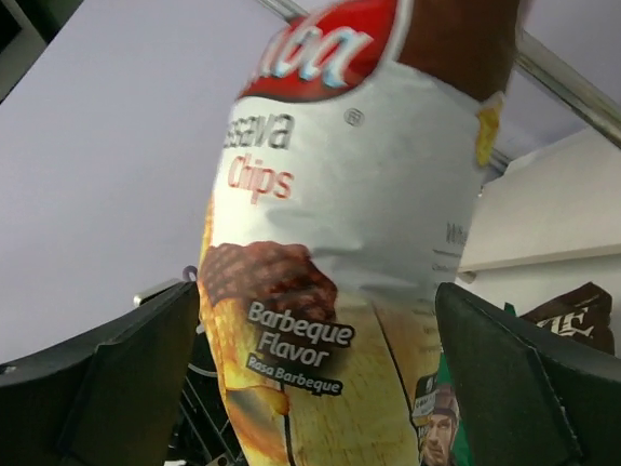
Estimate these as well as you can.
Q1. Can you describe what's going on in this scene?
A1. A large snack packet fills the middle of the view, between two dark gripper fingers. Behind it are pale surfaces and a metallic bar, with some dark wires at the lower left. Part of another dark package and a green item showing a man's face can be seen at the lower right.

Q2. Give an estimate of the distance between the bag at (337, 300) and pixel (613, 68). Use inches.
A2. 28.1 in

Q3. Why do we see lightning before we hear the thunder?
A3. Light travels much faster through air than sound does.

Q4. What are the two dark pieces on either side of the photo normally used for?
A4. Gripping and holding objects

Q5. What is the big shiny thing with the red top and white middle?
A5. It is a packet of barbeque flavor cassava chips.

Q6. the bag at (337, 300) further than 9.4 in from cam
A6. Nope

